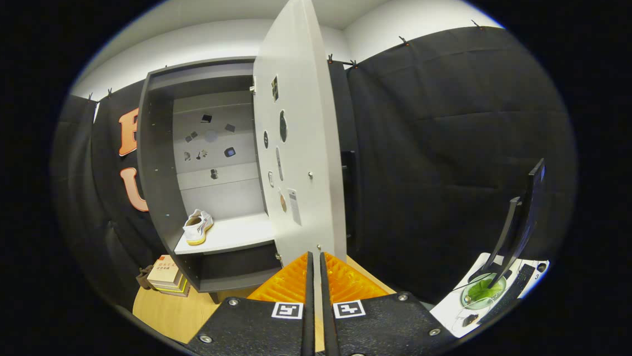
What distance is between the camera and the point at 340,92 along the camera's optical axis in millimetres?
1106

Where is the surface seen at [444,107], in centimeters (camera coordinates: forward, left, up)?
(66.3, -62.9, 39.4)

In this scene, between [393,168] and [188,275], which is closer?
[188,275]

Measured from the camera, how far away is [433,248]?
0.802 meters

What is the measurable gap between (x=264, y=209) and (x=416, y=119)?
0.919 metres

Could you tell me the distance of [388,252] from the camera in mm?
1076

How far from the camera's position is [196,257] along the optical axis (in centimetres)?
53.9

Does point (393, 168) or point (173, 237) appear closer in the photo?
point (173, 237)

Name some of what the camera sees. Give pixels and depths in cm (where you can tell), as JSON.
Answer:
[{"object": "monitor", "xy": [523, 216]}, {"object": "open shoe cabinet", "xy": [196, 166], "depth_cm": 62.0}, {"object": "shoe cabinet door", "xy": [301, 138]}]

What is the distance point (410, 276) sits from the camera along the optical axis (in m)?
0.921

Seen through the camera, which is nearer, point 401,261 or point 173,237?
point 173,237

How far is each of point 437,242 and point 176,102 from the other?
150.9 centimetres

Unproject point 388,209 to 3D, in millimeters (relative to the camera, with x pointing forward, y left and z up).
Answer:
(1059, -453, -224)

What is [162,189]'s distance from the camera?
41.5 cm

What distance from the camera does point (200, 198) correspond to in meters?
0.633

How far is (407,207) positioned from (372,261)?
0.594 m

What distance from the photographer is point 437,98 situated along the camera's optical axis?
0.675 m

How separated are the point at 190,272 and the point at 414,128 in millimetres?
1228
